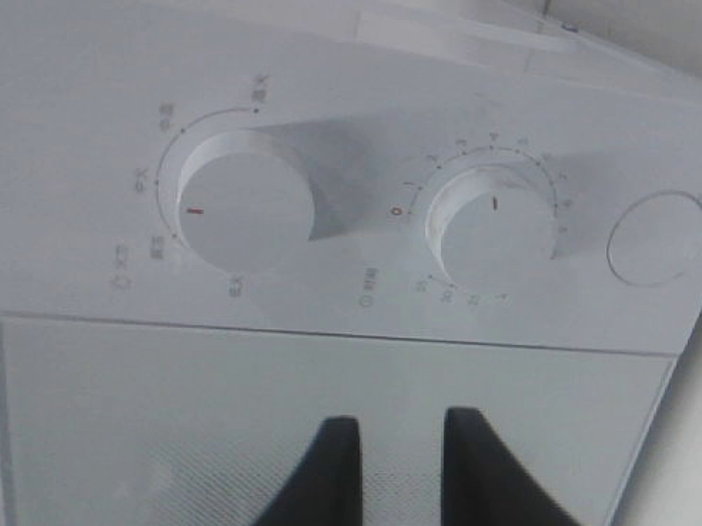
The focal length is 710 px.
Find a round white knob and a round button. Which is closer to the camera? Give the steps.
Round white knob: pixel (490, 230), depth ≈ 20.4 cm
Round button: pixel (658, 237), depth ≈ 23.1 cm
Comparison: 20.4 < 23.1
Answer: round white knob
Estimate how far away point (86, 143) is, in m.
0.19
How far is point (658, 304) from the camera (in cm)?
24.3
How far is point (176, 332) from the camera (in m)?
0.23
